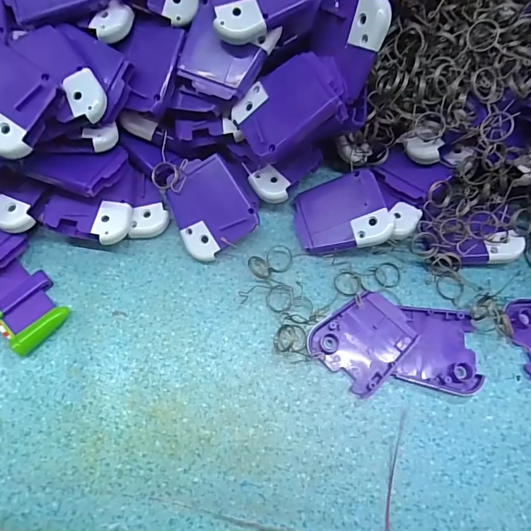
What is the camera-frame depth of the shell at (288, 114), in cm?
25.6
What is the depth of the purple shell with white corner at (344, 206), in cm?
29.3
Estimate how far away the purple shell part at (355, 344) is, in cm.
27.7
